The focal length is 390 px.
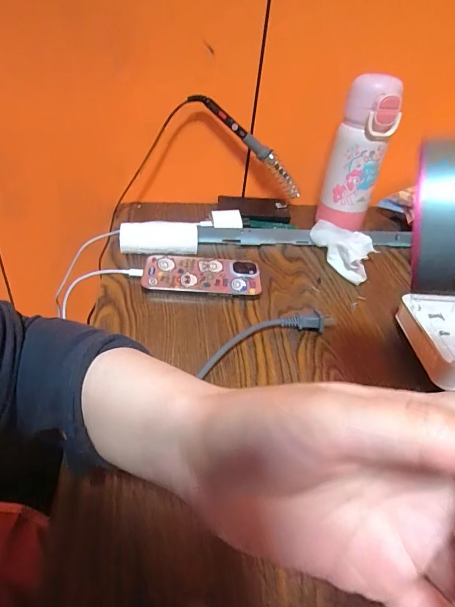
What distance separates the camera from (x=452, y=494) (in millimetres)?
130

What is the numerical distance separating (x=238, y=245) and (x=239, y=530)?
43.8cm

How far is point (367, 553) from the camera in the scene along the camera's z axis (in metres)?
0.14

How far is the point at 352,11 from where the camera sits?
0.60 metres

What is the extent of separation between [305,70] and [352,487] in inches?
29.84

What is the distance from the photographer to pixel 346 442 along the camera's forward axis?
10.8 cm

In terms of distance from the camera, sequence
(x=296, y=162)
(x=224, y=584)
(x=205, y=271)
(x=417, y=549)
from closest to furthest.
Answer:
(x=417, y=549) → (x=224, y=584) → (x=205, y=271) → (x=296, y=162)

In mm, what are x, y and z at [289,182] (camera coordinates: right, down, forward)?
(95, -189, 596)

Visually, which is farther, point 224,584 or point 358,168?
point 358,168

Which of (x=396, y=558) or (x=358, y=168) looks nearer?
(x=396, y=558)

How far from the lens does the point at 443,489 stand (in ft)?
0.43

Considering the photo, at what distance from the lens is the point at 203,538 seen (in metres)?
0.27

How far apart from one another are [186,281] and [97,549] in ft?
0.90

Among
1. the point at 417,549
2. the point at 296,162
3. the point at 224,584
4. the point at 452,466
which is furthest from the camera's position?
the point at 296,162

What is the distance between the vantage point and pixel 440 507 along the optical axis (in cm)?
13.1

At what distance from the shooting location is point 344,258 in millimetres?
509

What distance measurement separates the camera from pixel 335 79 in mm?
744

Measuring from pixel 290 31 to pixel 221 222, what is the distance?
335 millimetres

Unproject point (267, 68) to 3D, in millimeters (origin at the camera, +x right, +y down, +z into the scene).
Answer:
(71, -414, 657)

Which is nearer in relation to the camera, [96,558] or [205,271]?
[96,558]

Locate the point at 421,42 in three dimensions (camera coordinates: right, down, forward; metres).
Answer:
(0.355, -0.482, 0.702)

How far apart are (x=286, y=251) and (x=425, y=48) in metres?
0.52

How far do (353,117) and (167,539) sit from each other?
1.612 ft
